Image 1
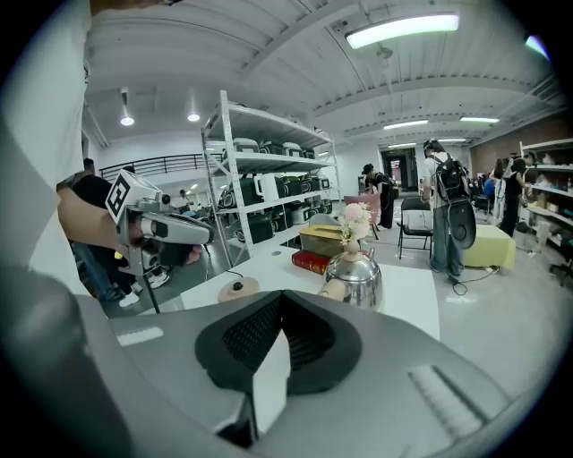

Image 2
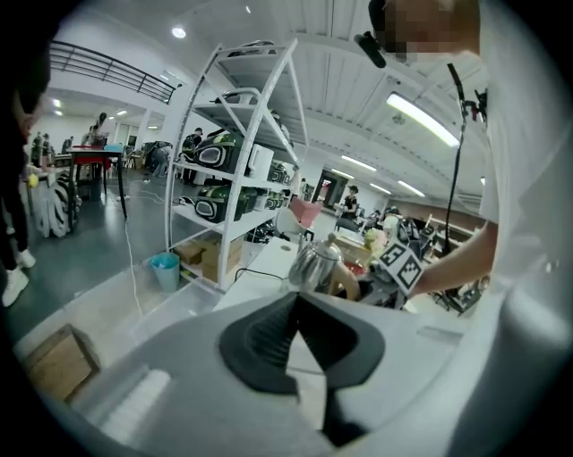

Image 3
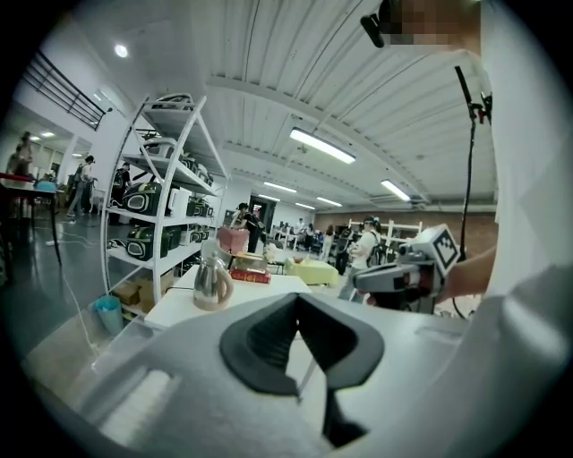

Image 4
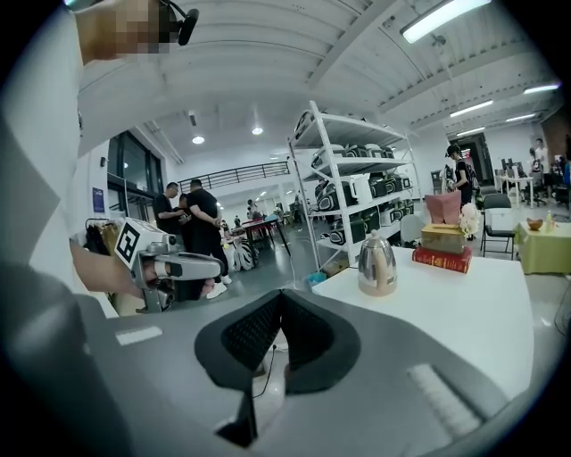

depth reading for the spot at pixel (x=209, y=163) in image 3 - 1.8 metres.
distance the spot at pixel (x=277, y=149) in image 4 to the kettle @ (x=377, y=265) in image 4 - 7.9 metres.
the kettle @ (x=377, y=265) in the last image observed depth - 0.4 metres.
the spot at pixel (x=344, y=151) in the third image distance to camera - 2.0 metres.
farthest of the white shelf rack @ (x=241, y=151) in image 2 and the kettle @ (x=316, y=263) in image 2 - The white shelf rack.
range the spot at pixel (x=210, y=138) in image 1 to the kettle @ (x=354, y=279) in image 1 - 1.8 metres.
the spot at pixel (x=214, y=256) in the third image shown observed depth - 0.5 metres.
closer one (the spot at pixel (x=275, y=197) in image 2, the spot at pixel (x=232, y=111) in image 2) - The spot at pixel (x=232, y=111) in image 2.
